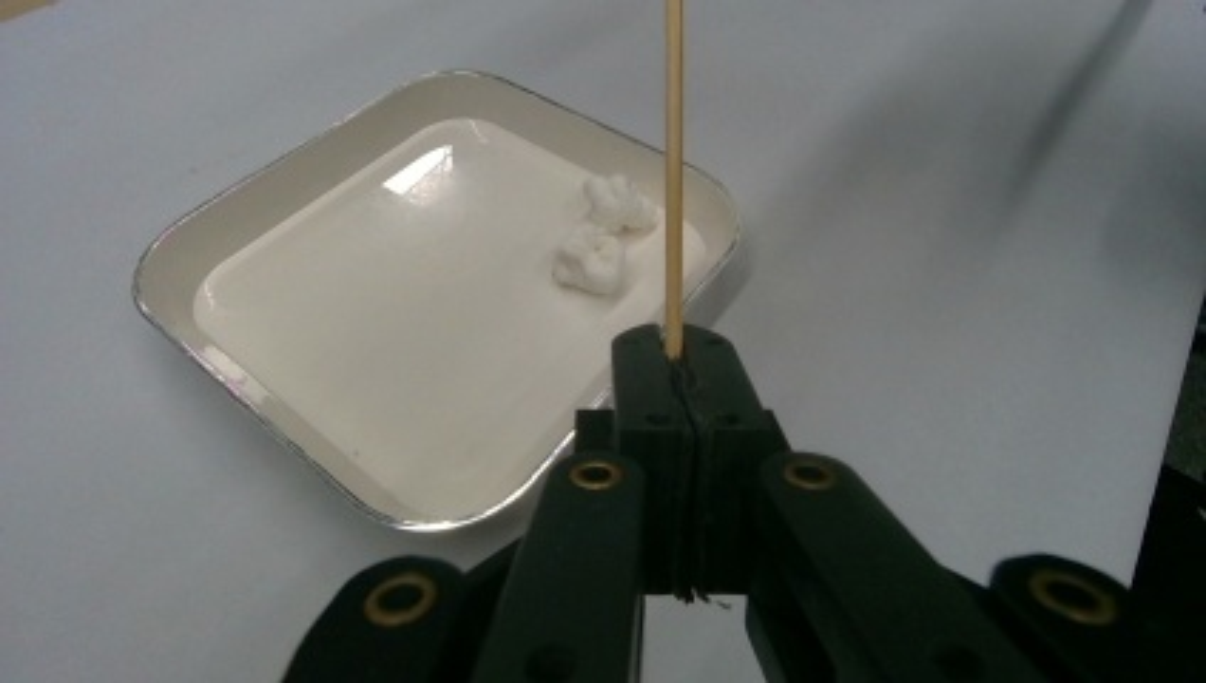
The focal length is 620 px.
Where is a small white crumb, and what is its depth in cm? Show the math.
Position in the image: (587, 263)
Edges: (559, 251), (620, 266)
Apparent size = √((620 - 559)² + (266 - 251)²) = 63 px
Physical size ≈ 2.0 cm
Depth = focal length × physical size / apparent size = 620 × 2.0 / 63 = 19.7 cm
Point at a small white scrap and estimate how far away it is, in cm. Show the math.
Position in the image: (621, 206)
Edges: (619, 174), (623, 228)
Apparent size = √((623 - 619)² + (228 - 174)²) = 54 px
Physical size ≈ 1.8 cm
Depth = focal length × physical size / apparent size = 620 × 1.8 / 54 = 20.7 cm
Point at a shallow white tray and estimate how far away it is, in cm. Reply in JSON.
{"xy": [348, 286], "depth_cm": 20.6}
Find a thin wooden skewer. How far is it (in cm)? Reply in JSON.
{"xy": [672, 342], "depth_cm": 9.9}
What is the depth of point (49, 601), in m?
0.15
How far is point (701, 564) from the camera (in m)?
0.08
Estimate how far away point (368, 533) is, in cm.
16.0
